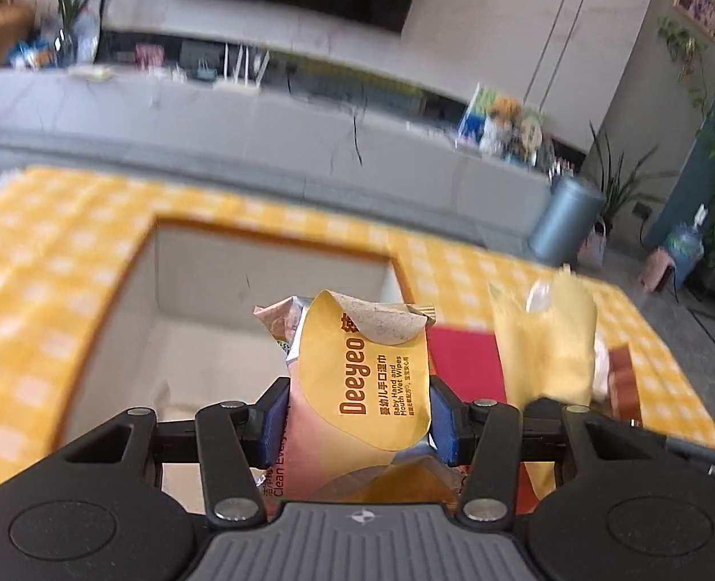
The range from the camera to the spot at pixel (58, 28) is 1.28 meters.
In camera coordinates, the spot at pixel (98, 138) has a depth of 1.45 meters.
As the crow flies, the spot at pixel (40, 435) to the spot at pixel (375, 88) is 1.75 meters.
